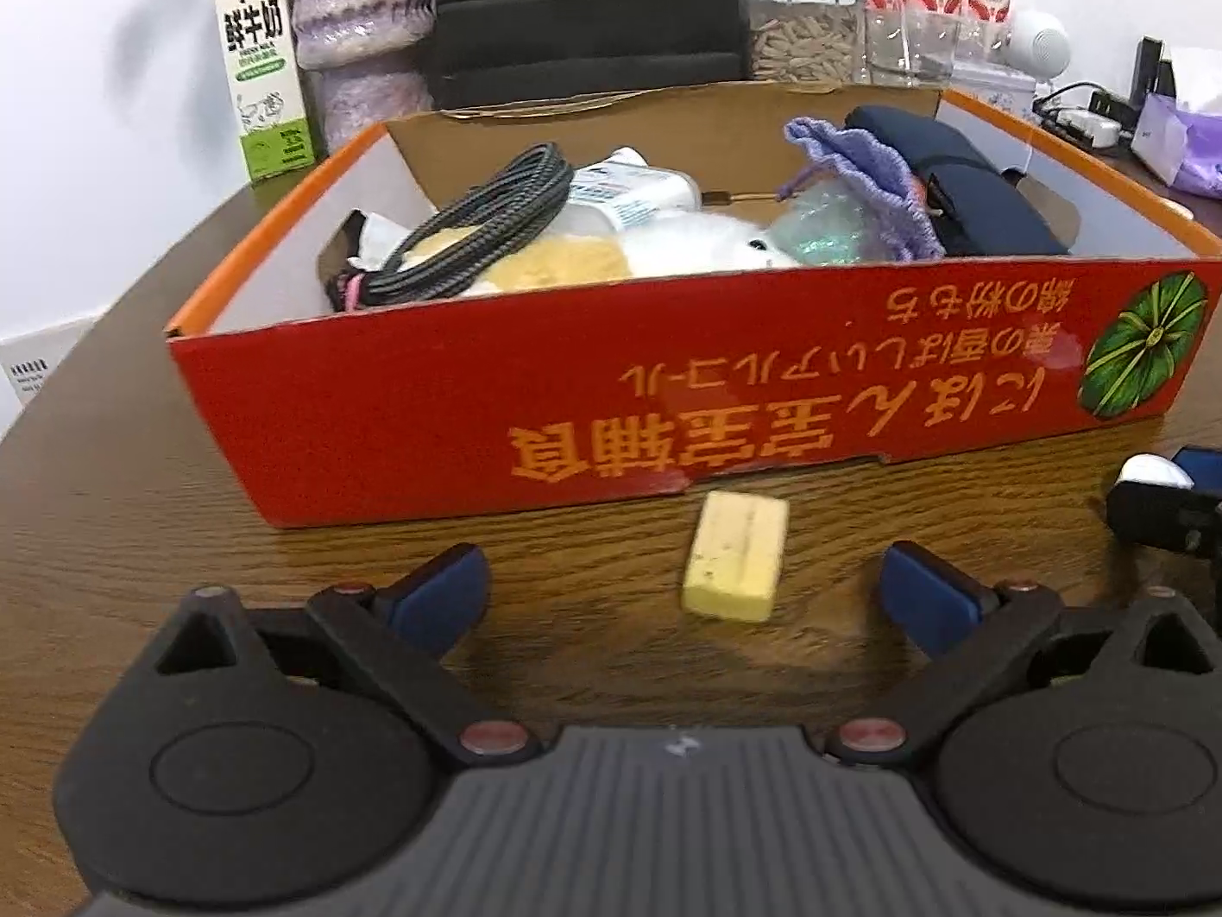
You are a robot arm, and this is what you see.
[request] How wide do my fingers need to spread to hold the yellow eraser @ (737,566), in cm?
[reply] 2.2cm
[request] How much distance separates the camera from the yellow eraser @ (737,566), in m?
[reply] 0.148m
